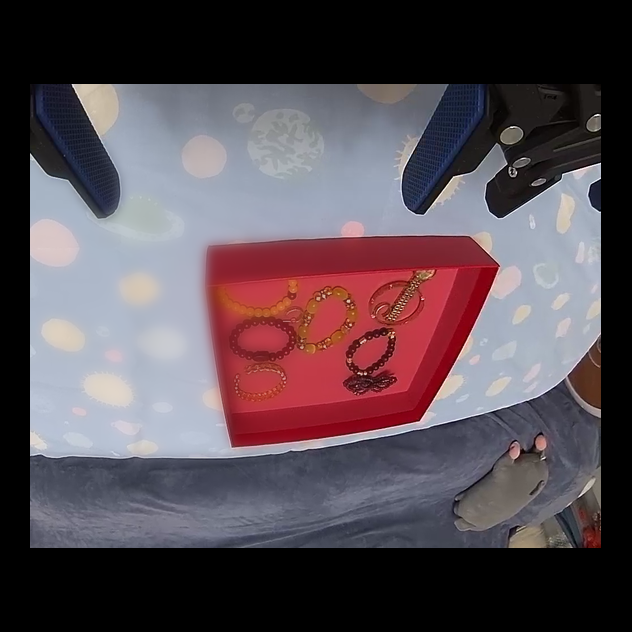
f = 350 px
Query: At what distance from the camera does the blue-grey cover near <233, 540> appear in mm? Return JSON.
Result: {"result_mm": 977}
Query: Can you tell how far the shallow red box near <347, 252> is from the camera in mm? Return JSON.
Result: {"result_mm": 259}
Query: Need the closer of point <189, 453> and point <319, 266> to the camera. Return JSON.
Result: {"result": "point <319, 266>"}
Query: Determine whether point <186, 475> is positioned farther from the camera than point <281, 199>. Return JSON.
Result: {"result": true}
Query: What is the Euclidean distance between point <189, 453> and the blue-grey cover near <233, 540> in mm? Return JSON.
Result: {"result_mm": 747}
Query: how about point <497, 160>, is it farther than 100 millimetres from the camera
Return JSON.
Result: {"result": true}
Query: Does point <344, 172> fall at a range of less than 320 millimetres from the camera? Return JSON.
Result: {"result": true}
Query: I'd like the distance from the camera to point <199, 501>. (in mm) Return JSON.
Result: {"result_mm": 791}
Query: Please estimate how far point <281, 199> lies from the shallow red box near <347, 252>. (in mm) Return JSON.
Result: {"result_mm": 61}
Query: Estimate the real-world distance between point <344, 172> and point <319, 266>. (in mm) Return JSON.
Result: {"result_mm": 71}
